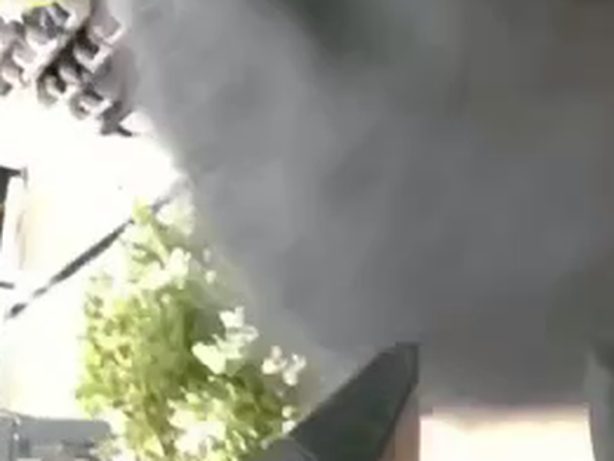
From the camera, how far is pixel x=59, y=215? Tell me briefly.
It's about 4.36 meters away.
Is pixel x=10, y=83 less than 7.3 meters out from the lens? (Y/N)
Y.
How far into the scene is pixel x=74, y=186, counting from the camera? Tell me briefly.
I'd estimate 4.26 meters.
Compare the depth of pixel x=45, y=57 and pixel x=321, y=455. Which is farther? Tell me briefly.
Pixel x=45, y=57, I'd say.
